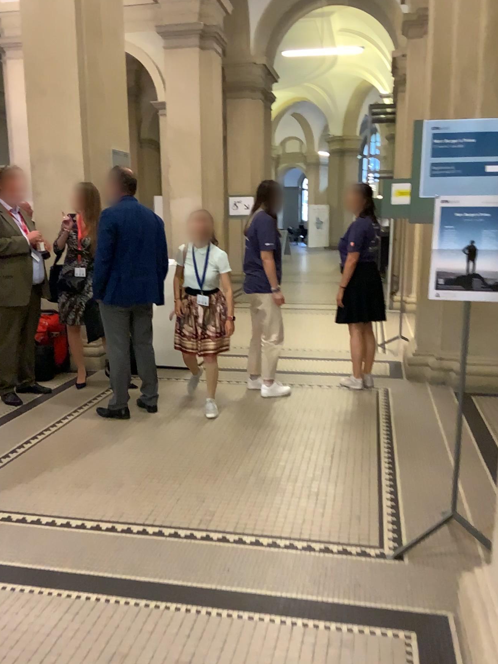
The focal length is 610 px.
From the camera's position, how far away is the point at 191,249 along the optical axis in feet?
14.7

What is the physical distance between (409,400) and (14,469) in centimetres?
289

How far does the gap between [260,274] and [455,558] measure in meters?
2.70

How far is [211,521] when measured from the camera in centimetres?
293

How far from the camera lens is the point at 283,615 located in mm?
2224

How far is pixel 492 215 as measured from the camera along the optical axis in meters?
2.40

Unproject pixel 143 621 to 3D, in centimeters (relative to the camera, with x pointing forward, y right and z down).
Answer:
(221, -38, 105)

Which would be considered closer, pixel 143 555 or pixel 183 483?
pixel 143 555

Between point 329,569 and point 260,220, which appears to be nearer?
point 329,569

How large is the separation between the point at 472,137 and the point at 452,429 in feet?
7.70

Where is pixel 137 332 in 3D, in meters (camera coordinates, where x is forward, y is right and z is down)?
(4.50, -0.82, 0.00)

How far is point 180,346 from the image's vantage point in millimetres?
4666

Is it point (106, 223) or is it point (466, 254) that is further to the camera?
point (106, 223)

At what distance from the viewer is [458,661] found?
6.69 feet

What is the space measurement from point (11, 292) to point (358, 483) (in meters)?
2.94

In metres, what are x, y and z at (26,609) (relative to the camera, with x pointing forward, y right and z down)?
(2.28, -0.83, 1.04)

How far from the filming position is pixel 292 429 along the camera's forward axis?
165 inches

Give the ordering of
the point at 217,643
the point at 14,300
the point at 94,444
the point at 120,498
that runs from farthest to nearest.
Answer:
1. the point at 14,300
2. the point at 94,444
3. the point at 120,498
4. the point at 217,643

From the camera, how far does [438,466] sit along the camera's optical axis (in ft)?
11.7

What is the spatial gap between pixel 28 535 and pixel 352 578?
1.47 m

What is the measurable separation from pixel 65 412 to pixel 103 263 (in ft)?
3.85

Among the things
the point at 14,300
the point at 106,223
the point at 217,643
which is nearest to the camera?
the point at 217,643

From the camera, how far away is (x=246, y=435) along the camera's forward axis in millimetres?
4081
